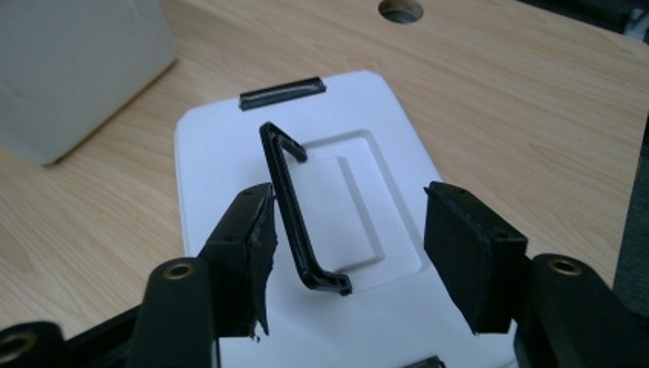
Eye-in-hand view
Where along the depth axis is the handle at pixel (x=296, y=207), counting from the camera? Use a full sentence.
The distance from the camera to the handle at pixel (x=296, y=207) is 17.5 cm.

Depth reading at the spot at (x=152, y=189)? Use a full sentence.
The camera is separated from the spot at (x=152, y=189) by 25.3 cm.

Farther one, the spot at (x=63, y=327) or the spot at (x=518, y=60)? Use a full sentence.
Of the two, the spot at (x=63, y=327) and the spot at (x=518, y=60), the farther is the spot at (x=518, y=60).

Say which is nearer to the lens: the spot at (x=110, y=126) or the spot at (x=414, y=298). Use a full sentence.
Between the spot at (x=110, y=126) and the spot at (x=414, y=298), the one closer to the camera is the spot at (x=414, y=298).

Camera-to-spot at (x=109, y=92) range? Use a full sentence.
The picture puts the spot at (x=109, y=92) at a depth of 27.0 cm.

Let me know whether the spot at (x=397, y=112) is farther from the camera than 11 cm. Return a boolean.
true

